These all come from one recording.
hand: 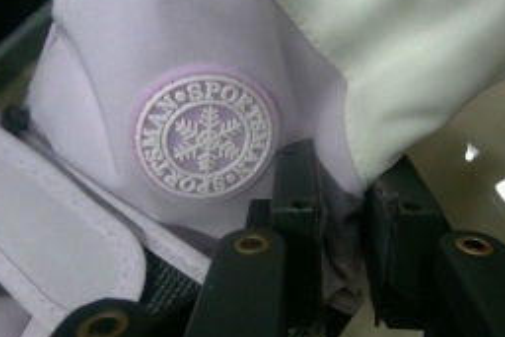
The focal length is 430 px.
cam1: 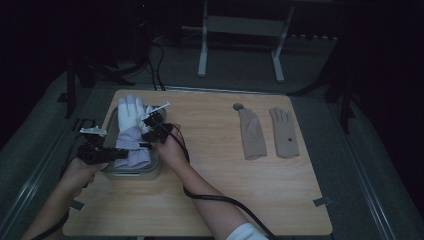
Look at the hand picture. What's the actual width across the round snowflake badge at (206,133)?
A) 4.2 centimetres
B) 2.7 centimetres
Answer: B) 2.7 centimetres
